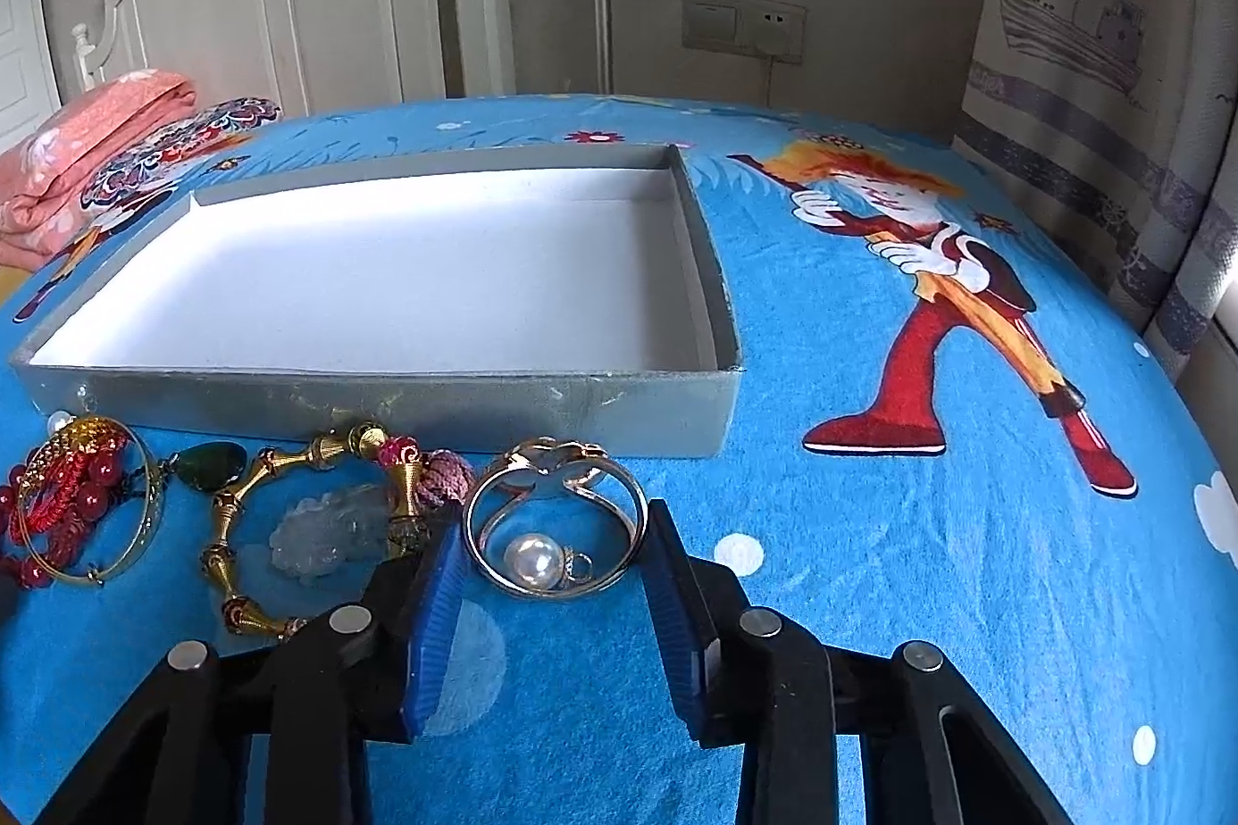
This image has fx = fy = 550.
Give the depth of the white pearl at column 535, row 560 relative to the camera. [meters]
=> The camera is 0.118 m from the white pearl at column 535, row 560.
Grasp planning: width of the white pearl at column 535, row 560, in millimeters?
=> Best guess: 14 mm.
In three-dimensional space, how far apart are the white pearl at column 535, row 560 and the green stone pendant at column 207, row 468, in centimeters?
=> It's about 10.9 cm.
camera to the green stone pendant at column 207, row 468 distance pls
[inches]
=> Maybe 5.8 in.
